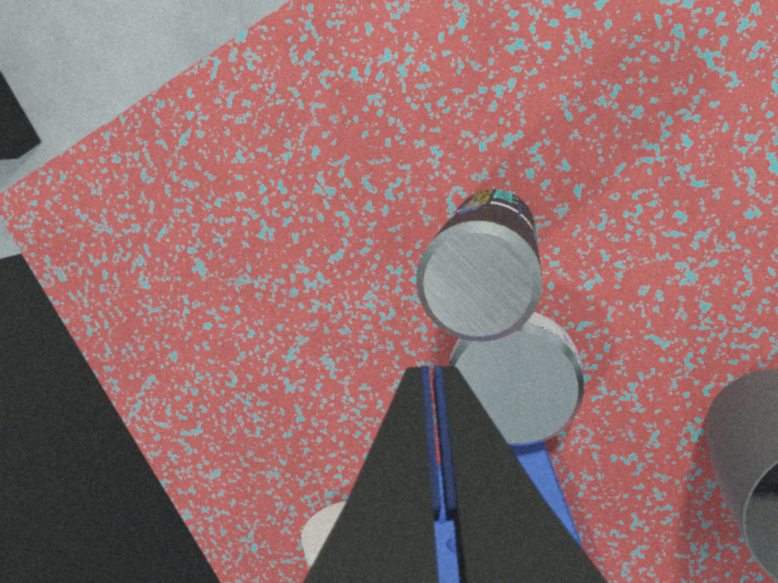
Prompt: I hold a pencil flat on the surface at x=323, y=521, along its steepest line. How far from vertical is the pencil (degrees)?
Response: 0

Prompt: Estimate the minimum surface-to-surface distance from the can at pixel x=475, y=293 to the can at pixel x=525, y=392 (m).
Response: 0.026

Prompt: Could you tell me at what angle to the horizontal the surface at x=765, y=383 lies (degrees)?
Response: 81

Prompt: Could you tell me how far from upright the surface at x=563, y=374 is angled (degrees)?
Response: 90

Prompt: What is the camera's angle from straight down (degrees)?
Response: 21

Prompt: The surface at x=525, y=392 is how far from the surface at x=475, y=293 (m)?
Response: 0.138

